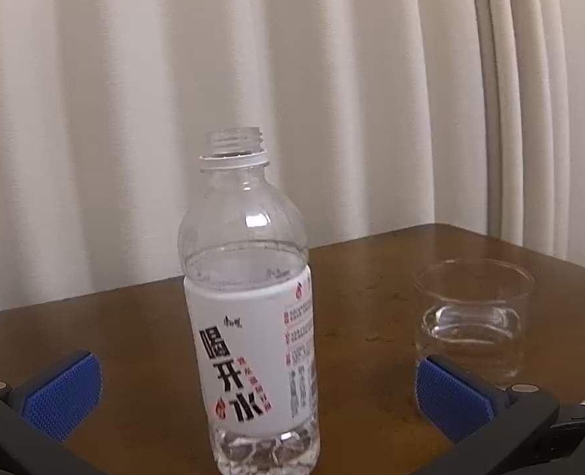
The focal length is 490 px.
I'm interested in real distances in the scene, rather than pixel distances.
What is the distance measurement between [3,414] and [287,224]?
0.151m

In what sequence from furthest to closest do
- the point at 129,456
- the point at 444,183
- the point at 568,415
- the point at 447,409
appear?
the point at 444,183 → the point at 129,456 → the point at 447,409 → the point at 568,415

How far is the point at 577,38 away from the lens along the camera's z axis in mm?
786

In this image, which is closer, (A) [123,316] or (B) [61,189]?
(A) [123,316]

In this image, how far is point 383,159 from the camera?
71.2 cm

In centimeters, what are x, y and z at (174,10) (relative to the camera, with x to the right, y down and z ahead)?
(-14.2, -28.2, 56.2)

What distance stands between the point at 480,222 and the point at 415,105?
0.757 ft

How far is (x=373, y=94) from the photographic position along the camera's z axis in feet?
2.251

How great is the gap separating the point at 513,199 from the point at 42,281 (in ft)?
2.286

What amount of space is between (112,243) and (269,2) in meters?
0.372

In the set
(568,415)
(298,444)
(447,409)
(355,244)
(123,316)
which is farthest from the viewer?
(355,244)

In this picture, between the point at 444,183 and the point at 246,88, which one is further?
the point at 444,183

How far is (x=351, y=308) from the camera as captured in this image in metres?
0.462

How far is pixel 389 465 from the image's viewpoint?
25.0 cm

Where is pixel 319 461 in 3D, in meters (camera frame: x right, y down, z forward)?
(0.017, 0.124, 0.259)

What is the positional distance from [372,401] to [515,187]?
22.29 inches

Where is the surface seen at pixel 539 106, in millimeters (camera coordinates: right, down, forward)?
(400, -211, 718)

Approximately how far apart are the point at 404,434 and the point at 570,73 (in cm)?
80.9

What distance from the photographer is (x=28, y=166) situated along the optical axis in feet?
1.680

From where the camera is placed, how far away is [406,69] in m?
0.686

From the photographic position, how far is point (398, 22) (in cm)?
66.8

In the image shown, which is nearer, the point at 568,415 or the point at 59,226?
the point at 568,415

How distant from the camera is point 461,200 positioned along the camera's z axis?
2.557ft
